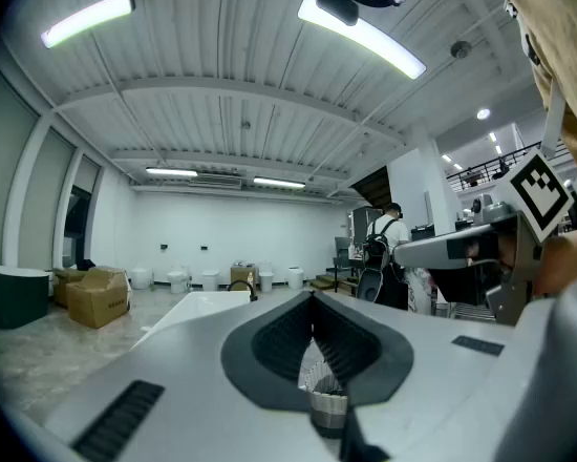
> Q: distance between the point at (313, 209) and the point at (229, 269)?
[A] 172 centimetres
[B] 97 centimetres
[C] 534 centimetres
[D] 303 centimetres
D
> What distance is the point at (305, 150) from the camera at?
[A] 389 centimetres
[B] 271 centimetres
B
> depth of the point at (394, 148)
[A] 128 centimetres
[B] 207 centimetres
B
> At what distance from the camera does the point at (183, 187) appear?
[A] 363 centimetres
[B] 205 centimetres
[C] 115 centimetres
A
